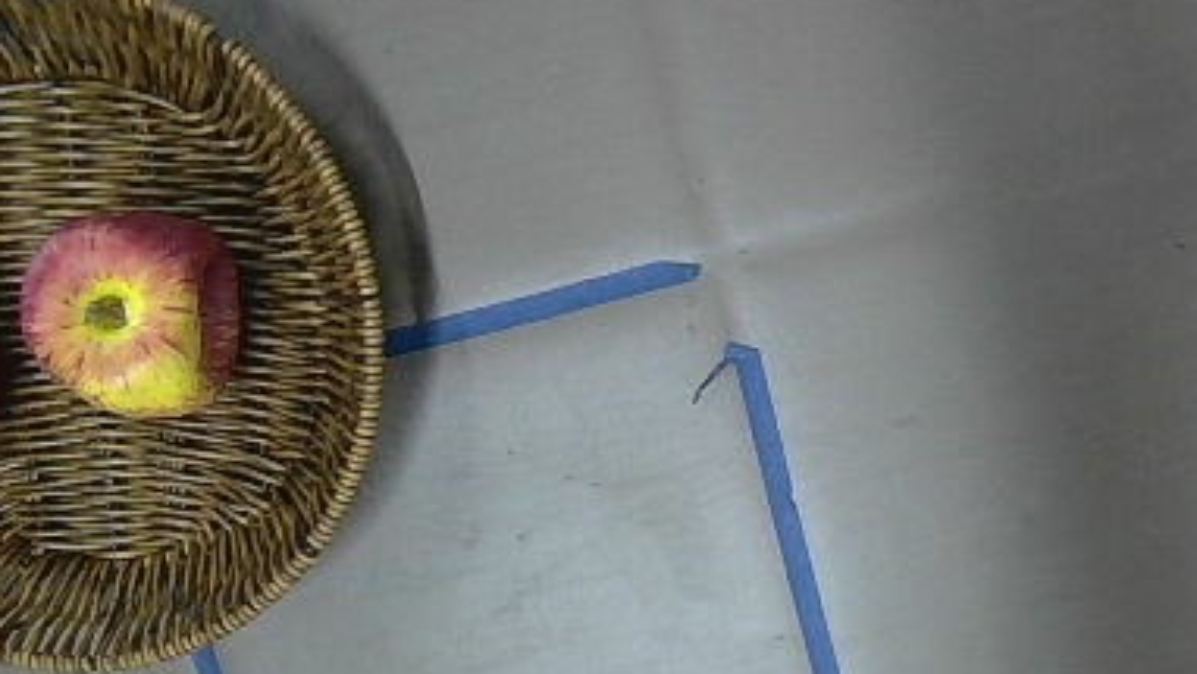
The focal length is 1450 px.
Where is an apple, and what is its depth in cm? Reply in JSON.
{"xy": [133, 293], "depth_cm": 48.2}
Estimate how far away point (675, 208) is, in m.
0.527
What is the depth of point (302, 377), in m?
0.545
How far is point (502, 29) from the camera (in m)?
0.520
